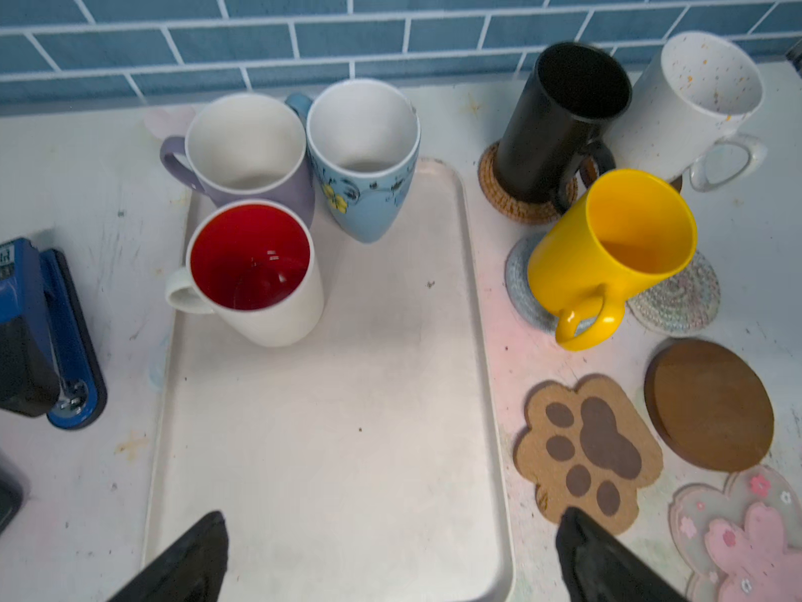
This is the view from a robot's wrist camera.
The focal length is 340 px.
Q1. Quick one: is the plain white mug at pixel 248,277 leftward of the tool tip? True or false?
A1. true

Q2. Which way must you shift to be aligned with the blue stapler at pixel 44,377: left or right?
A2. left

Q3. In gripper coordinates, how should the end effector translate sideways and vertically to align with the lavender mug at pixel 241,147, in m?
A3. left by 0.128 meters / up by 0.088 meters

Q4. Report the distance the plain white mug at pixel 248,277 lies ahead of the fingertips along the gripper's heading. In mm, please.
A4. 233 millimeters

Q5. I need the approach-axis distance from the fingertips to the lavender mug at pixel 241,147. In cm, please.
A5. 27.3 centimeters

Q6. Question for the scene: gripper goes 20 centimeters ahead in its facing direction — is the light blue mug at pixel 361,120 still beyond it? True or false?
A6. true

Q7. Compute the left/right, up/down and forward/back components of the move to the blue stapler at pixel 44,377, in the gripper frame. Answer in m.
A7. left by 0.241 meters / down by 0.046 meters / forward by 0.140 meters

